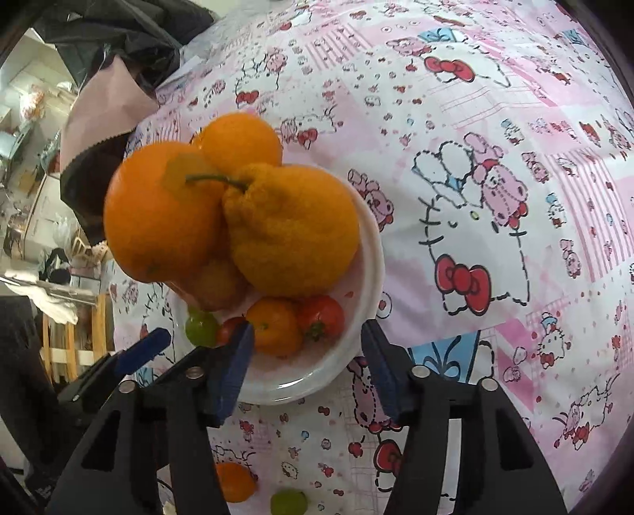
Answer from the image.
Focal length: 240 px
Query: Please tell me the depth of the surface at (x=317, y=102) as seen from the camera. (in m)
Result: 0.229
Query: Camera-to-surface at (x=215, y=423) range? (in m)
Result: 0.060
Query: Based on this photo, what's the distance between the surface at (x=311, y=378) and the surface at (x=483, y=249)? (in m)
Result: 0.146
Query: How far from the surface at (x=277, y=303) is the surface at (x=317, y=102)? (in m)
Result: 0.219
Query: Camera-to-surface at (x=483, y=249) range? (in m)
Result: 0.135
